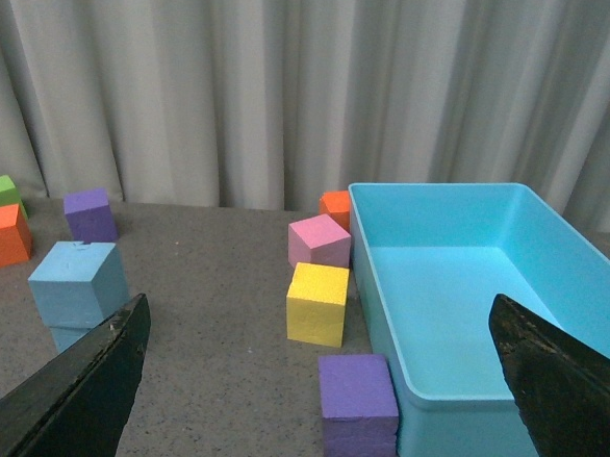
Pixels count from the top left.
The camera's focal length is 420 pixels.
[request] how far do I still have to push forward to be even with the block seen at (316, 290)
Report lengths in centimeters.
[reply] 25.5 centimetres
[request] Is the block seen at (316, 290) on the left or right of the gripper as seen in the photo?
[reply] Right
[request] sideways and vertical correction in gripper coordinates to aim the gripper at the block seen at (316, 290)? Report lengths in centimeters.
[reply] 3.2 centimetres right, 21.6 centimetres down
